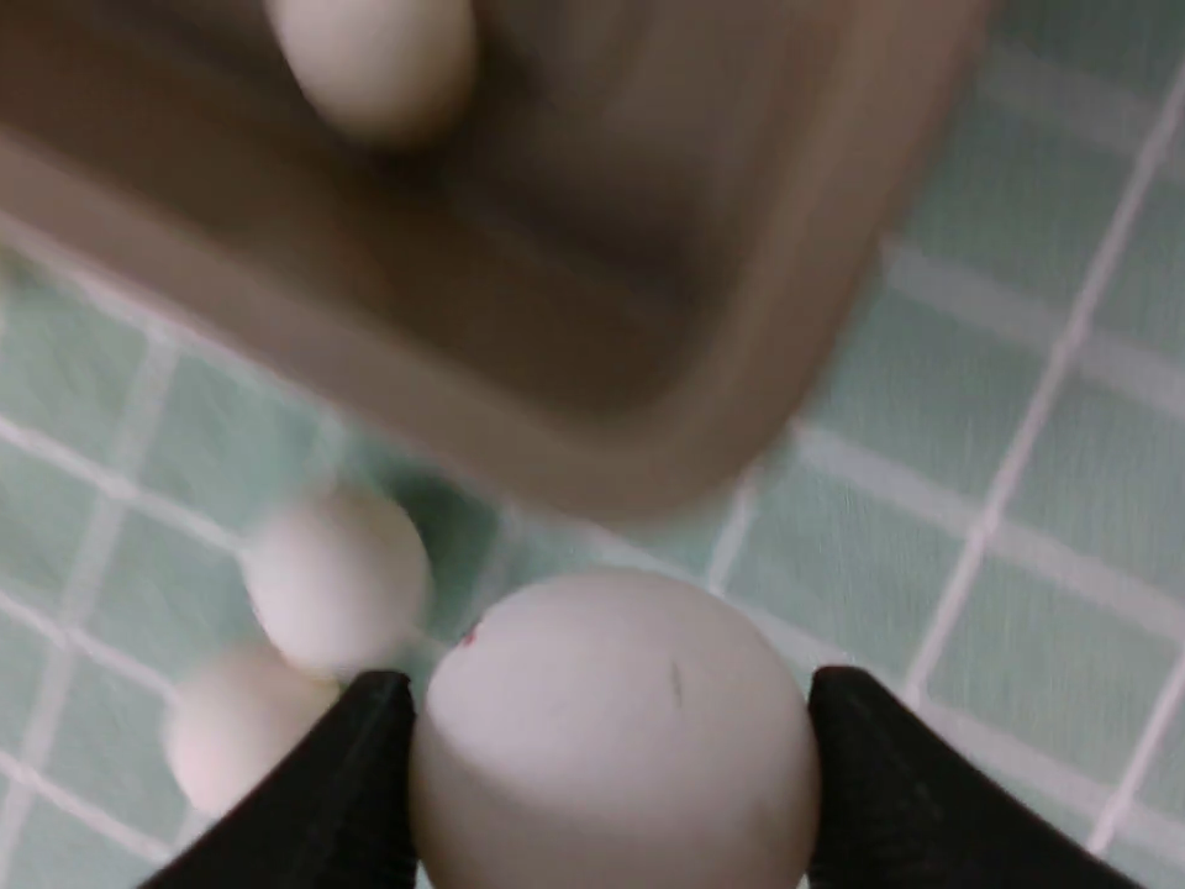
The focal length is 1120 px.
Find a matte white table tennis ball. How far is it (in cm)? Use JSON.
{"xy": [615, 773], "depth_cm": 9.1}
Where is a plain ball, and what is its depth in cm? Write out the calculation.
Location: (379, 53)
Opposite edges: (294, 74), (475, 74)
Apparent size = 475 - 294 = 181 px
True size: about 3.4 cm
Distance = focal length * true size / apparent size = 1120 * 3.4 / 181 = 21.0 cm
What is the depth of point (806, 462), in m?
0.227
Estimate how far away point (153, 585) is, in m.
0.263
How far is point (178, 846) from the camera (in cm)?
27.1
